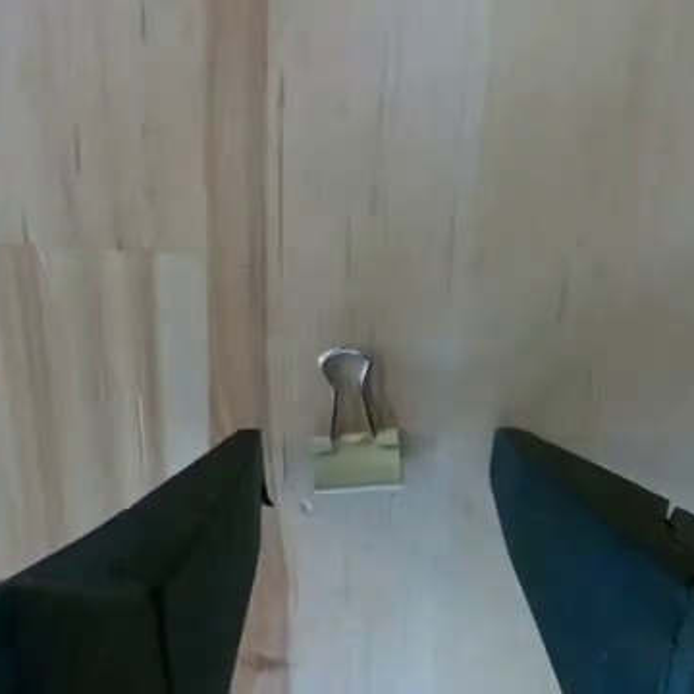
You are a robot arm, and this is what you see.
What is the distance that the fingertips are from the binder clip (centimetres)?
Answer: ~0.8 cm
